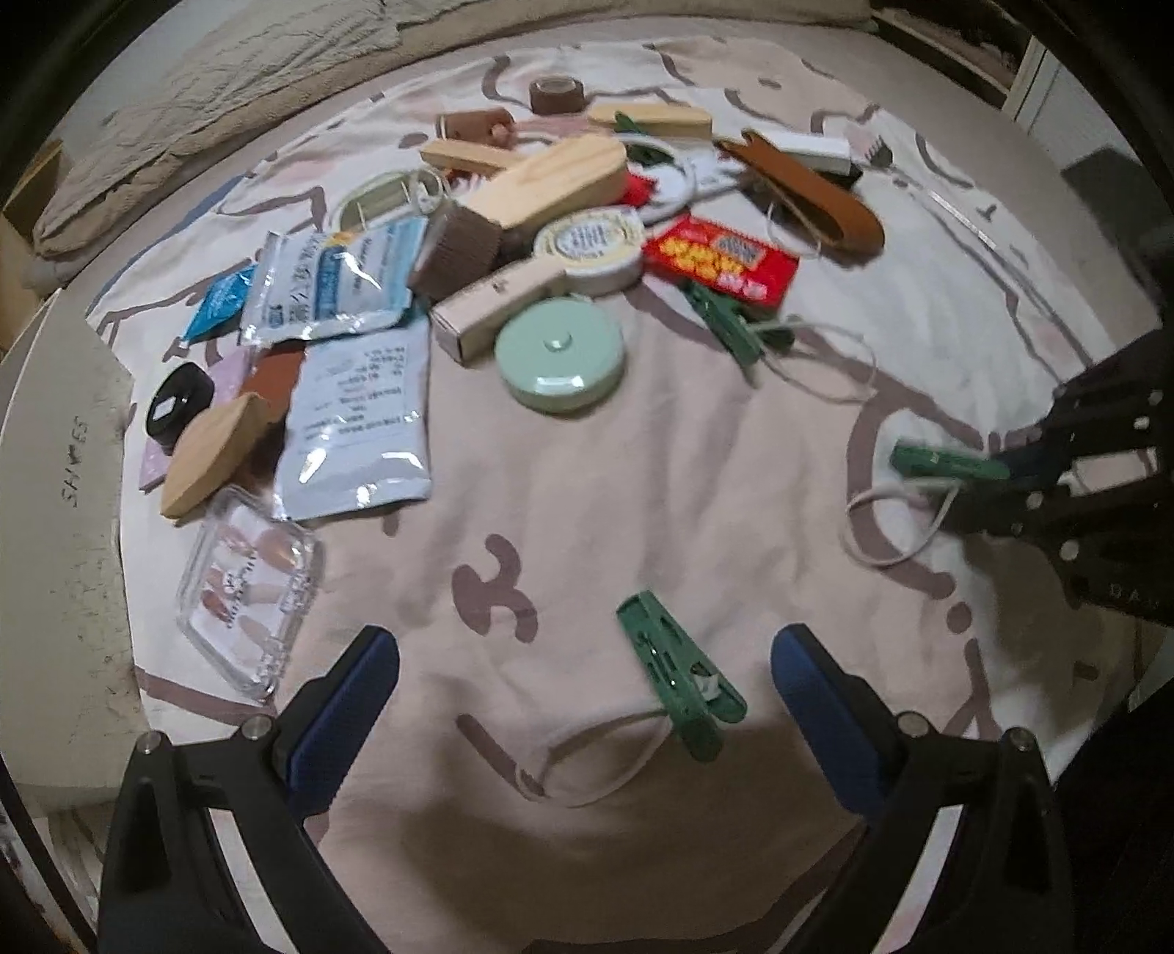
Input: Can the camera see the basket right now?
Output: No
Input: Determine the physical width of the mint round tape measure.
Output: 1.8 inches
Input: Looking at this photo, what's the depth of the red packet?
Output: 6.4 inches
